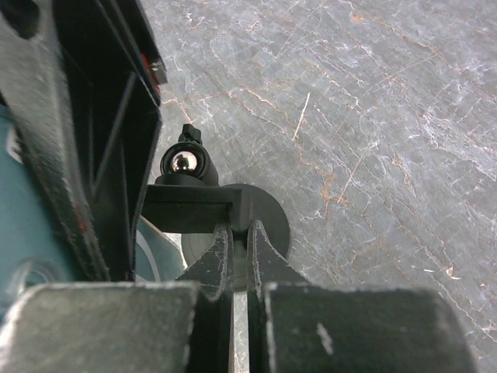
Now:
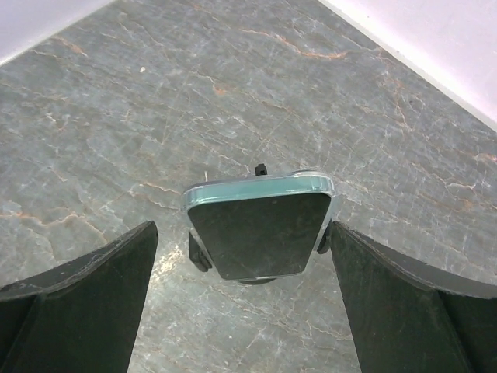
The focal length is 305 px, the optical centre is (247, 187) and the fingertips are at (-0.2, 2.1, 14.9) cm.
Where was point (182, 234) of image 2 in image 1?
[261, 144]
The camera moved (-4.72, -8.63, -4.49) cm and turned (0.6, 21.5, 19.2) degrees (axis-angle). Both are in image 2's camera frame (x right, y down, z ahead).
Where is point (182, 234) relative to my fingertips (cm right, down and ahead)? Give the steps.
Same point in image 1: (261, 144)
Lens distortion: small
Corrected for the turn = (261, 144) rotated by (-0.6, -21.5, -19.2) degrees = (129, 162)
Shift in y = 162 − 234 = -72 px
Pixels from centre = 162 − 187 = -25 px
Depth = (focal length × move down − pixels from centre × move ahead) / shift = (305 × (-8.63) − (-25) × (-4.49)) / (-72) = (-2632.15 − 112.25) / (-72) = -2744.4 / (-72) = 38.1 cm
Right of the camera = (x − centre x) × depth / focal length = (182 − 247) × 38.1 / 305 = -8.1 cm
Down from the camera = (y − centre y) × depth / focal length = (234 − 187) × 38.1 / 305 = 5.9 cm
Offset = (right, down, depth) − fingertips = (-8.1, 5.9, 38.1) − (-0.2, 2.1, 14.9) = (-7.9, 3.8, 23.2) cm
If I closed now, would that point be between the fingertips? no
